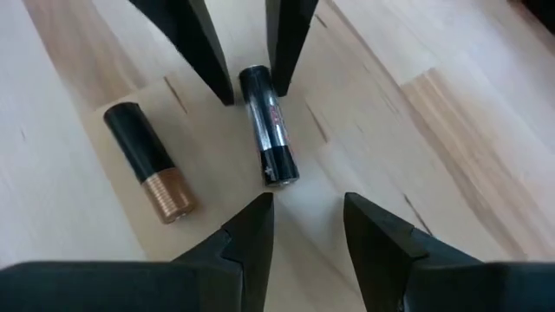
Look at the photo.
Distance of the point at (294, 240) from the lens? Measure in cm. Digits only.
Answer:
10.9
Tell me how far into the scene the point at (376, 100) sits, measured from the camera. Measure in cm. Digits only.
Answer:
13.0
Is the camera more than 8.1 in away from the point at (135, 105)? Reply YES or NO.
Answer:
NO
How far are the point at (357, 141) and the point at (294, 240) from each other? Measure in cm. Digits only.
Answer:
5.0
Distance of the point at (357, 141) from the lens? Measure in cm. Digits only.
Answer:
12.3
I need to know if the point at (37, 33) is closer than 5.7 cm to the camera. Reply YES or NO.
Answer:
NO
